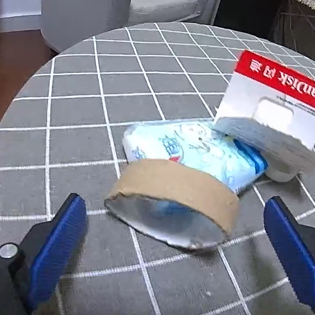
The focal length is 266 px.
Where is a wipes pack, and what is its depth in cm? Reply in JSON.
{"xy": [197, 150], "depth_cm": 14.2}
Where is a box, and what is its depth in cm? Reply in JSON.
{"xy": [279, 113], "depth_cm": 17.4}
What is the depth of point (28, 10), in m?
1.274
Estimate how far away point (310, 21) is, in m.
1.331
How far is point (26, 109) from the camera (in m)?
0.167
